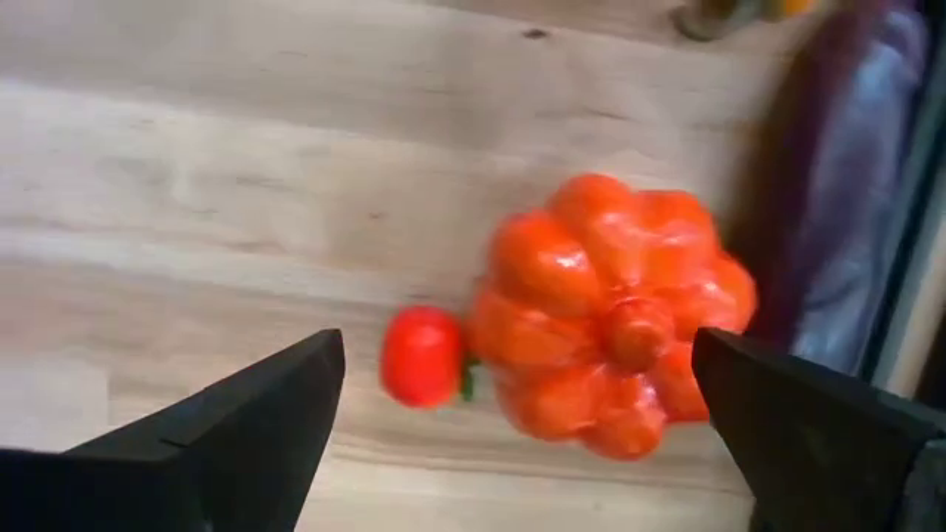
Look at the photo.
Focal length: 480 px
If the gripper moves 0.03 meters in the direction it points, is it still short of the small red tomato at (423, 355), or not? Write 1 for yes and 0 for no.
1
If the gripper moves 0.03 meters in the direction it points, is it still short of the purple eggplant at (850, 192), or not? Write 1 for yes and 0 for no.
1
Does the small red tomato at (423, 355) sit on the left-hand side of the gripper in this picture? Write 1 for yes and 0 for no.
1
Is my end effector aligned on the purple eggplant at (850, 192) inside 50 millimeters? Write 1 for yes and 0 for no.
0
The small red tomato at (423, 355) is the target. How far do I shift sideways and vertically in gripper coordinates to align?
0.031 meters to the left, then 0.030 meters down
